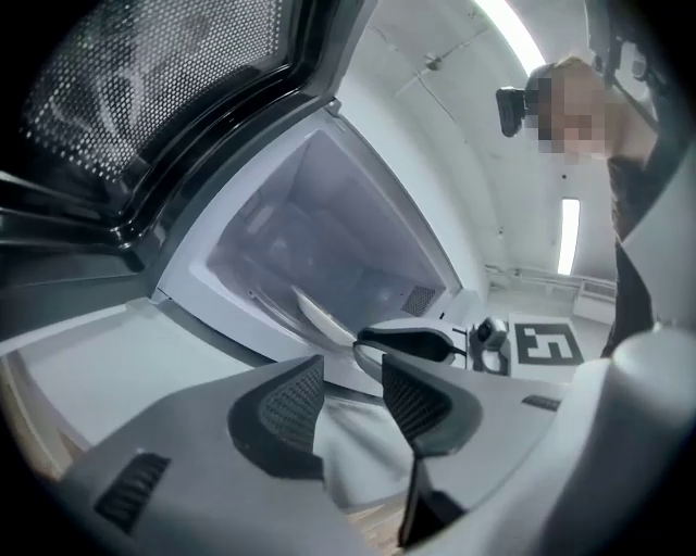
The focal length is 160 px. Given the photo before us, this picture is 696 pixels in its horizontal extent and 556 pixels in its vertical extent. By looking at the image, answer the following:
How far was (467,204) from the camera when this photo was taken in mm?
2085

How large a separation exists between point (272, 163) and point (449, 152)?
8.226 ft

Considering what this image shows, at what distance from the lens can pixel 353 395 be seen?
215mm

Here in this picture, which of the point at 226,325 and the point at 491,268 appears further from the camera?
the point at 491,268

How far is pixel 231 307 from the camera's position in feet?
0.401

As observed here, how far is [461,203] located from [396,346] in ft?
9.096

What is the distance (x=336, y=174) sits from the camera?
0.181 meters

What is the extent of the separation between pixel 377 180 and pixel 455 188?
260.7 centimetres

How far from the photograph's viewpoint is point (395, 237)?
23.0 centimetres

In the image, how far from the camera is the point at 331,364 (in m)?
0.176

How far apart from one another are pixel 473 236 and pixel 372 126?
2280 millimetres

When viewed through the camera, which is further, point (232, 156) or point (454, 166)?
point (454, 166)

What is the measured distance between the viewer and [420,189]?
164.6 cm

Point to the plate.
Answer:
(322,317)

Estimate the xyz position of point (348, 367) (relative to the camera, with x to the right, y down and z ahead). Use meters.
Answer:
(-0.002, 0.112, 0.189)

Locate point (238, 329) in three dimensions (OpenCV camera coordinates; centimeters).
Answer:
(-9.9, 4.7, 12.7)

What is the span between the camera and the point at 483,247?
2469 mm

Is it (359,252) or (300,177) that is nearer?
(300,177)
